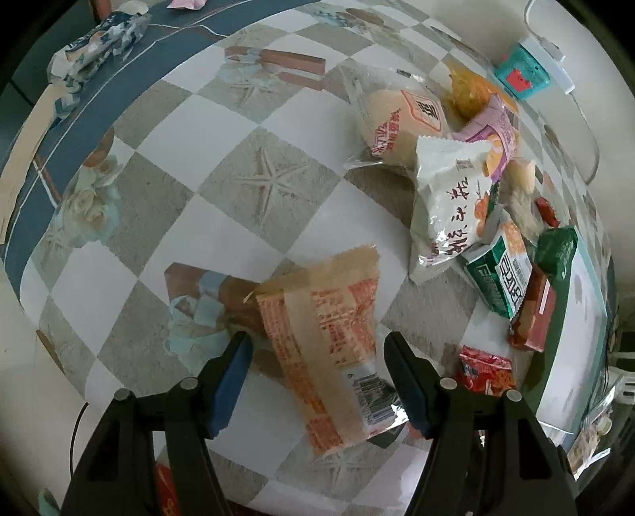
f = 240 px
Q: Can you tell how much farther the camera is from point x=368, y=206 than from the table seen at x=167, y=222?
[A] 5.8 cm [B] 2.4 cm [C] 3.7 cm
A: [B] 2.4 cm
Q: Give the depth of the orange pack seen at x=330, y=337 relative to the camera.
[A] 10.5 cm [B] 22.9 cm
A: [A] 10.5 cm
Q: Estimate the distance from the camera to point x=312, y=316.
[A] 7.4 cm [B] 10.4 cm
A: [B] 10.4 cm
Q: What depth would a depth sensor at the camera report for point x=142, y=382?
[A] 10.3 cm [B] 18.7 cm
A: [A] 10.3 cm
